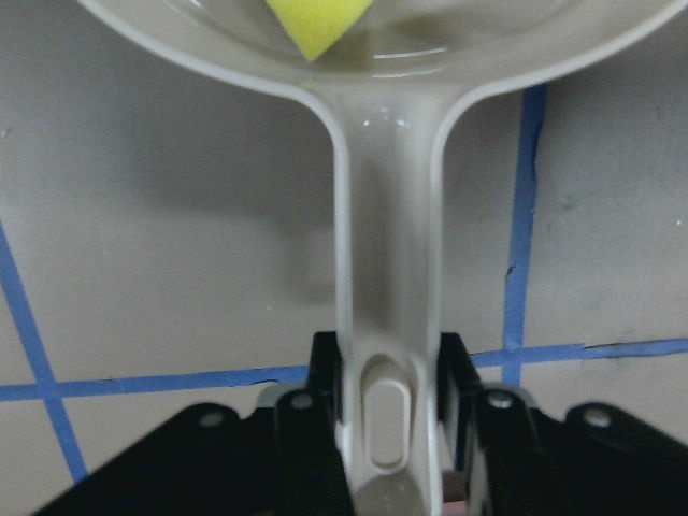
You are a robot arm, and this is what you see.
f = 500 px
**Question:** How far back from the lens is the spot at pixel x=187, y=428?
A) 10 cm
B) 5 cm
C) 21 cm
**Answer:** A

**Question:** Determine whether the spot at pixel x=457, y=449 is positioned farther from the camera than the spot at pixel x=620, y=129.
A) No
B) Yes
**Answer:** A

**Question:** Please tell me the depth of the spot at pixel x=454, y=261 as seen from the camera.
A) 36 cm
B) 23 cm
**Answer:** B

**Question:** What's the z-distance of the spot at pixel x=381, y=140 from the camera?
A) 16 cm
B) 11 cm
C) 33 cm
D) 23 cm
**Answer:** A

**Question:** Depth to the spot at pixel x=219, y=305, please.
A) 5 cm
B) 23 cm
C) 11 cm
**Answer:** B

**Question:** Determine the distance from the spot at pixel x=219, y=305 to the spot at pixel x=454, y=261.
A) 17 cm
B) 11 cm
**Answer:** B

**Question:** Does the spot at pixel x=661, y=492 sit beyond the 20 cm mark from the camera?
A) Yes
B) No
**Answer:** B

